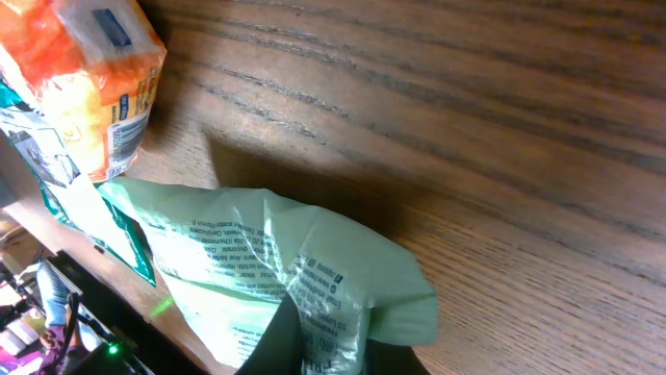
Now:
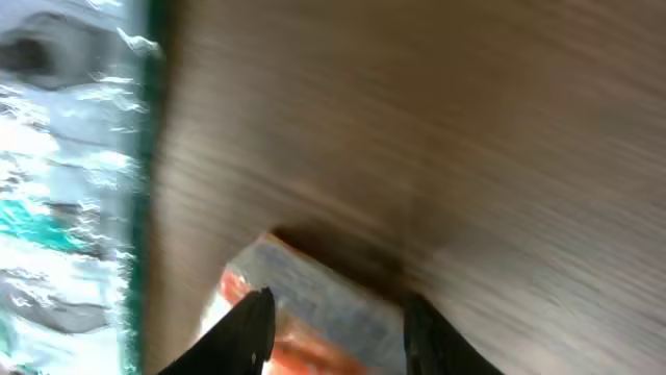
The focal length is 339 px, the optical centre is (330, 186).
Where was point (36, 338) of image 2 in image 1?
[72, 205]
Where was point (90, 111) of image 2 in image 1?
out of view
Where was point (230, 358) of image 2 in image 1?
on the gripper
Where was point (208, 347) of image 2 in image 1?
on the gripper
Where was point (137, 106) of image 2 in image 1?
out of view
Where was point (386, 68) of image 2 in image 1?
out of view
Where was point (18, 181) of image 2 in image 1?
out of view
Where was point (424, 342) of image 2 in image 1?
on the gripper
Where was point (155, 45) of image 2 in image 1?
out of view
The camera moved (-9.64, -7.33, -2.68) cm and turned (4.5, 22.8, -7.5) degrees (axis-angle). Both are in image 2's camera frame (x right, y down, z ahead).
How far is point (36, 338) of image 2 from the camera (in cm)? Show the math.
Same point in image 1: (72, 205)
Lens distortion: small
Without the rotation = (72, 205) rotated by (-4.5, -22.8, 7.5) degrees = (-264, 185)
Disparity in x = -264 - 36 = -300 px
Pixels from centre = -264 - 330 = -594 px
Depth = (focal length * move right - pixels from centre * move ahead) / disparity = (339 * (-9.64) - (-594) * (-2.68)) / (-300) = (-3267.96 - 1591.92) / (-300) = -4859.88 / (-300) = 16.2 cm
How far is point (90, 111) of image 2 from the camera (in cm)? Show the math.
Same point in image 1: out of view, so can't triangulate
Depth: about 10.4 cm
